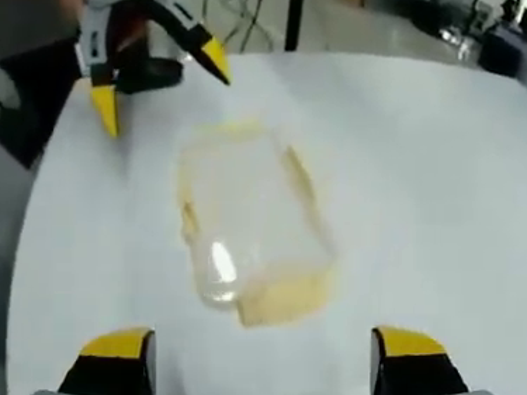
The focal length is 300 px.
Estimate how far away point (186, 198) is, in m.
0.256
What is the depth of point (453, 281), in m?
0.213
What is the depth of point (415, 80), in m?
0.474
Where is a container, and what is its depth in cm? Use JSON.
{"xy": [250, 217], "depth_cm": 24.8}
